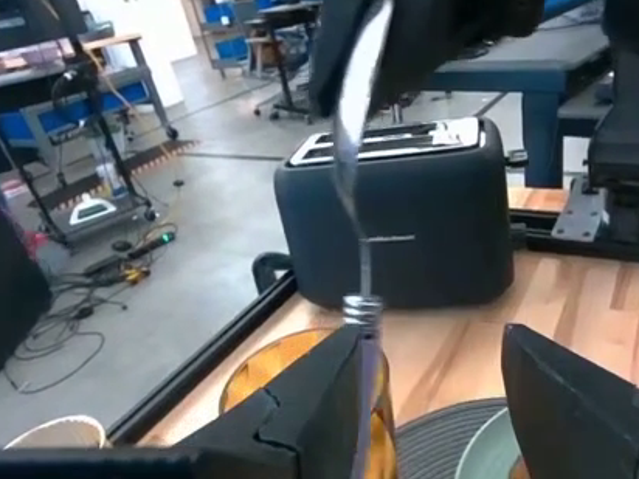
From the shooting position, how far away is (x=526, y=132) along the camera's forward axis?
91.2 centimetres

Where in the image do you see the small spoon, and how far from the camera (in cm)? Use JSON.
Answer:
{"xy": [349, 138], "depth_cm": 12.0}

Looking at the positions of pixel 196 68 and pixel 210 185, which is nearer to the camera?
pixel 210 185

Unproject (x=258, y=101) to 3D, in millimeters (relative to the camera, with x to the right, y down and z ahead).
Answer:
(-614, -1425, 5387)

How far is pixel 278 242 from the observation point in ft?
9.076

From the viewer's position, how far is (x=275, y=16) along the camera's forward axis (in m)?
4.470

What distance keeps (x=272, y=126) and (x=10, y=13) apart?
2331 millimetres

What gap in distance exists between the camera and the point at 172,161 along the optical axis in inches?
175.78

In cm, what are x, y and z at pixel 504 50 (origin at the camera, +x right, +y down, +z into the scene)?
(37.4, -38.3, 98.5)

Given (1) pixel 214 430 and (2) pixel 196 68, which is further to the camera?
(2) pixel 196 68

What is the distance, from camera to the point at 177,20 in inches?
214.71

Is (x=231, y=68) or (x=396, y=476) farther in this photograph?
(x=231, y=68)

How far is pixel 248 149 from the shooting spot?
4366 millimetres

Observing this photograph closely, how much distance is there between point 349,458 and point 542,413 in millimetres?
34

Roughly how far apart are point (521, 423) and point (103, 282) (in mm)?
2949

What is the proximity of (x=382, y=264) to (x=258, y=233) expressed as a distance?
7.969ft

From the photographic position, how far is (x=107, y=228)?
3.429 m

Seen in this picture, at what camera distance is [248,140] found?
4599 millimetres
